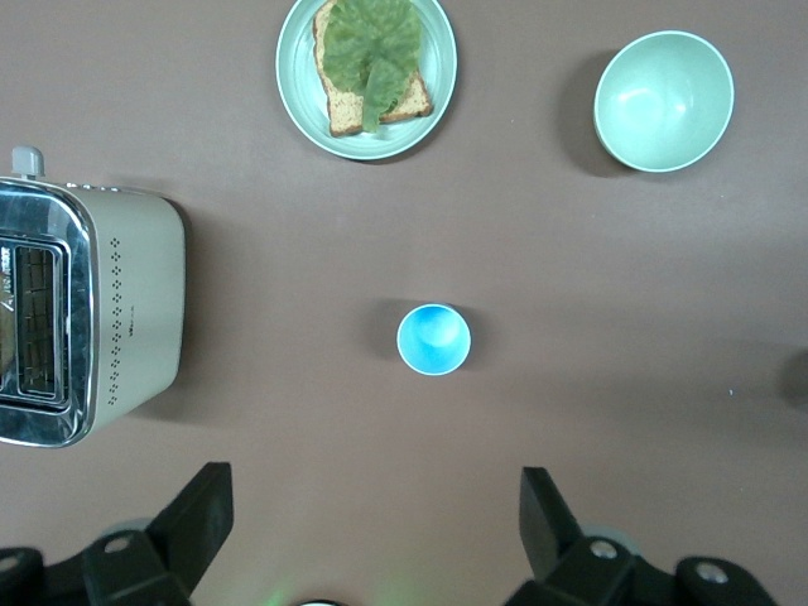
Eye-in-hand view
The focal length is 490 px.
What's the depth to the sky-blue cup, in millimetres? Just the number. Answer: 597
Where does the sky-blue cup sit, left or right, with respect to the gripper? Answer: right
